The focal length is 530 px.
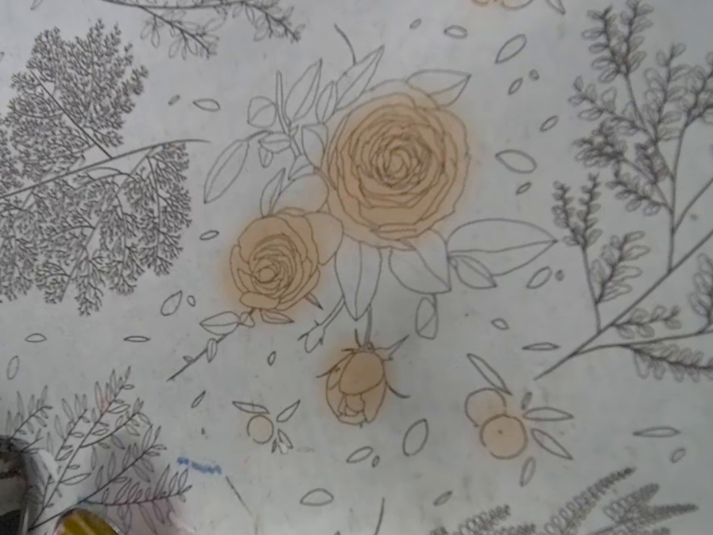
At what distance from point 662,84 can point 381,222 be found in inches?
2.83

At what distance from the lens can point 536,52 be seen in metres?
0.15

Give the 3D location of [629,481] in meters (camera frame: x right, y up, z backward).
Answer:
(0.063, -0.047, -0.128)

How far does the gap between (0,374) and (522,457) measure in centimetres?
15.9

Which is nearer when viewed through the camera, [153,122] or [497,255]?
[497,255]

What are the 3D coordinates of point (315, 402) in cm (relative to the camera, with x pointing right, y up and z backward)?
(-1.2, -3.5, -14.2)

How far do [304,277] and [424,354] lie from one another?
3.8 centimetres

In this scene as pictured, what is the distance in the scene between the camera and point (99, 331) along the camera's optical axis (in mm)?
156

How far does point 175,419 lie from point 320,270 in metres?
0.06

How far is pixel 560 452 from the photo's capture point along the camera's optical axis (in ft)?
0.43

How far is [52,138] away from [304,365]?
11.0 cm

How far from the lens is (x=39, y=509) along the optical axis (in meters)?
0.15

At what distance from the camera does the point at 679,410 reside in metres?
0.13

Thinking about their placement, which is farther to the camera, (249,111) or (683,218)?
(249,111)

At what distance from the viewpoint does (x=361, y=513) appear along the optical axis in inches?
5.33

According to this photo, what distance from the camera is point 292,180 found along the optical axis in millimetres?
154

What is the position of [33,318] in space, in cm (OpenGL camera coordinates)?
(-10.4, -1.5, -16.0)

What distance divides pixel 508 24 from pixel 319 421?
0.356ft

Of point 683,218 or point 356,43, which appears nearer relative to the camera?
point 683,218

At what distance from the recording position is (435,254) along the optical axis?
0.14 meters

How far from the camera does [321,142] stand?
154 millimetres
